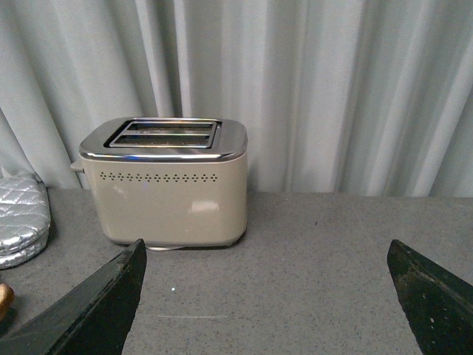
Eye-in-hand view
Edge to edge, how wide is the toaster? In cm, please. Return JSON.
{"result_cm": 23.5}

What's the range from the camera to the toaster? In cm, please. Return JSON.
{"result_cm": 42.4}

